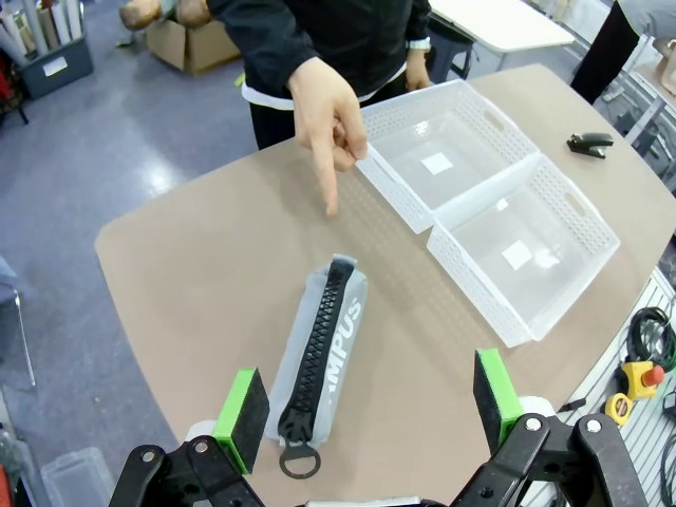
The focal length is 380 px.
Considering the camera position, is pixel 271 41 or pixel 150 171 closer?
pixel 271 41

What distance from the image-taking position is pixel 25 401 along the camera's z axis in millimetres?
1081

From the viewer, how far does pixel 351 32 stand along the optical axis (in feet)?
2.084

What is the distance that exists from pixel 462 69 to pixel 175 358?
221.5cm

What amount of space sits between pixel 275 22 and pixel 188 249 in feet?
1.080

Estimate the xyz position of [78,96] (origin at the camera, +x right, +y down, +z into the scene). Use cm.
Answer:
(-167.7, -104.6, 189.0)

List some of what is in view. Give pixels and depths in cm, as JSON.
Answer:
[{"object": "pouch", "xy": [322, 354], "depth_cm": 36.6}]

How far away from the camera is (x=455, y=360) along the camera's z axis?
48.2cm

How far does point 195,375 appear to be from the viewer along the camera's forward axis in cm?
43.0

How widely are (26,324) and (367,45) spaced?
165.0 cm

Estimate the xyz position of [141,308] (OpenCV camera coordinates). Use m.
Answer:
(-0.264, 0.064, 0.457)

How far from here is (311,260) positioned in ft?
1.721

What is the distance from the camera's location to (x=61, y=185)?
1.565 m

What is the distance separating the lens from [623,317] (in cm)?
55.1

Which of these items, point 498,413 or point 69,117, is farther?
point 69,117

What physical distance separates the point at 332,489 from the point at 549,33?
153.5 centimetres

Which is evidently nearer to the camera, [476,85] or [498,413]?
[498,413]

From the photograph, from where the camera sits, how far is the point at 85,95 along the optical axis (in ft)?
6.231
